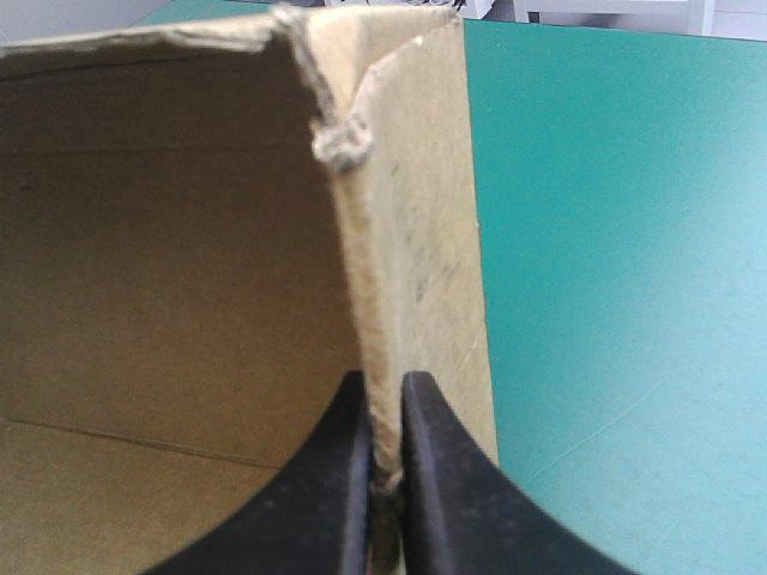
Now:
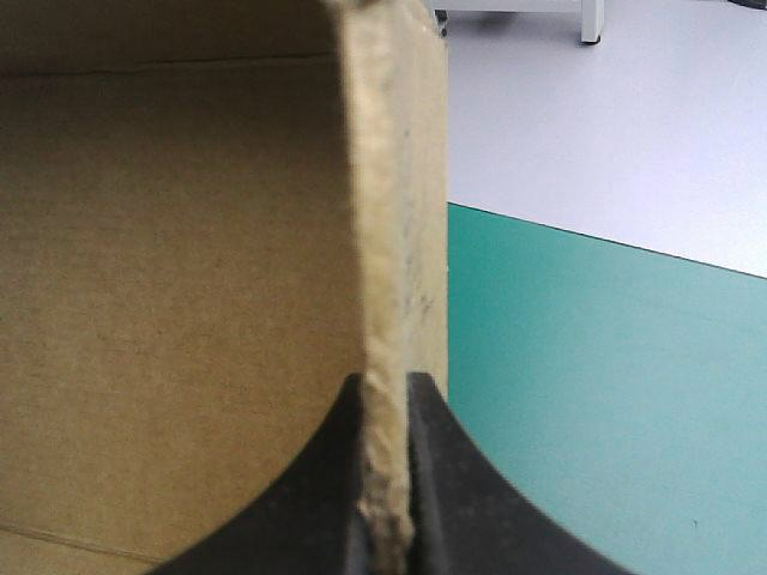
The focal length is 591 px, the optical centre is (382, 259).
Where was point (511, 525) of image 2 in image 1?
on the gripper
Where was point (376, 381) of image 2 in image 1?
moved
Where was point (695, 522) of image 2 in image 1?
out of view
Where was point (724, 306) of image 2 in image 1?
out of view
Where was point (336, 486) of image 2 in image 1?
on the gripper
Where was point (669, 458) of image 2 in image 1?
out of view
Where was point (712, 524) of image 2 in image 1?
out of view
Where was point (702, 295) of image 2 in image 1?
out of view
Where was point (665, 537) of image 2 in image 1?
out of view
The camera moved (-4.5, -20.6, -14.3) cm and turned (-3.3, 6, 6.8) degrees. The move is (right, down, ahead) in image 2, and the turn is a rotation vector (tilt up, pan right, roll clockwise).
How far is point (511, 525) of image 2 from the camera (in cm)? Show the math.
Match in image 1: it moves with the camera, so can't triangulate
Depth ~ 6.9 cm
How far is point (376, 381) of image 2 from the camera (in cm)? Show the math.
Match in image 1: it moved, so can't triangulate
Depth ~ 9.6 cm
